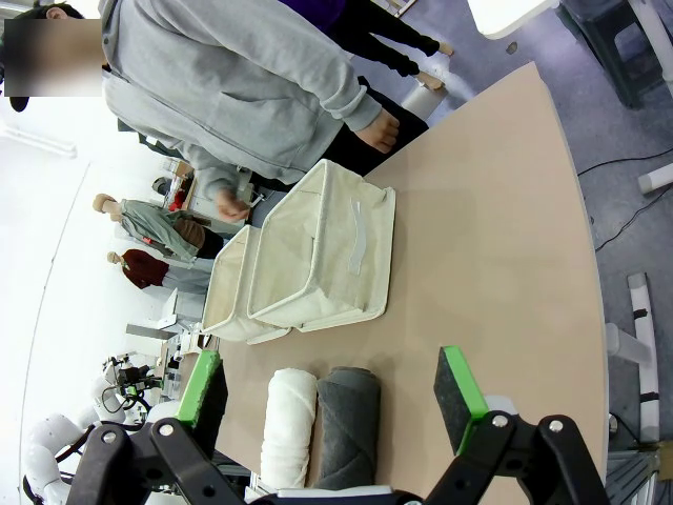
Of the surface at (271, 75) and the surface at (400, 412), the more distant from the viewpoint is the surface at (271, 75).
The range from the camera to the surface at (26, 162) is 14ft.
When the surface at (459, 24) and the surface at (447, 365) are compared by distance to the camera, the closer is the surface at (447, 365).
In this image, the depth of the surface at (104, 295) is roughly 16ft.
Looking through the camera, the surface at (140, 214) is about 9ft away.
